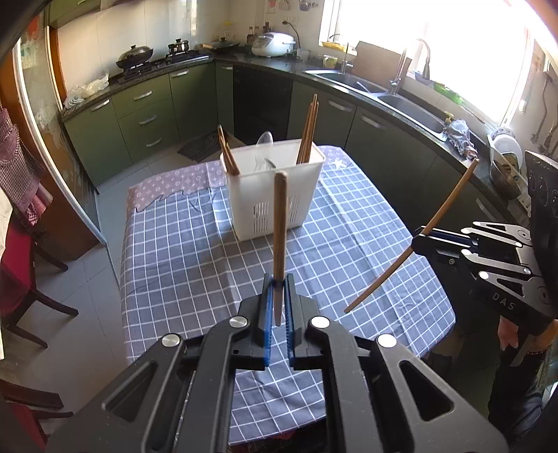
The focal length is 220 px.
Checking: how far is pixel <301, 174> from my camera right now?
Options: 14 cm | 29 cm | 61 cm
29 cm
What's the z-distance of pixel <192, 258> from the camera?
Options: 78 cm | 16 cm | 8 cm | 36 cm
36 cm
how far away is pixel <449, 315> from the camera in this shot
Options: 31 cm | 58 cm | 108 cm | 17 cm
31 cm
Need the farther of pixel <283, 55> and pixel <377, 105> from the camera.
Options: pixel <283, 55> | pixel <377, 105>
pixel <283, 55>
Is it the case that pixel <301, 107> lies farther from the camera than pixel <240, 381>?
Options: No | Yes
Yes
